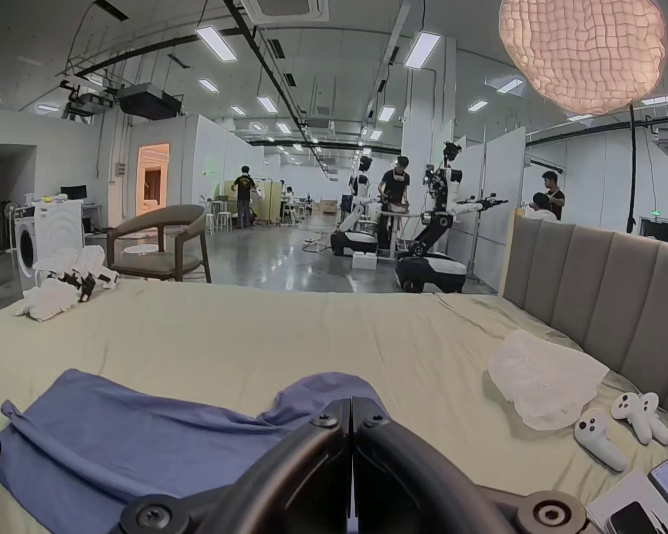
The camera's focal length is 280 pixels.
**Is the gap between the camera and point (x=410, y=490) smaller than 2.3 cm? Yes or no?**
No.

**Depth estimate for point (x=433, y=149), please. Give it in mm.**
Roughly 5478 mm from the viewpoint.

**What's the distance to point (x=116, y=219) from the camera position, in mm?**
About 5969 mm from the camera.

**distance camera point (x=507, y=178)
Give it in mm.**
About 2462 mm.

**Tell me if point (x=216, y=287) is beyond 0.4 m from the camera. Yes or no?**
Yes.

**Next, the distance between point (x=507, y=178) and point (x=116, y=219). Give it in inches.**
326.2 in or so.

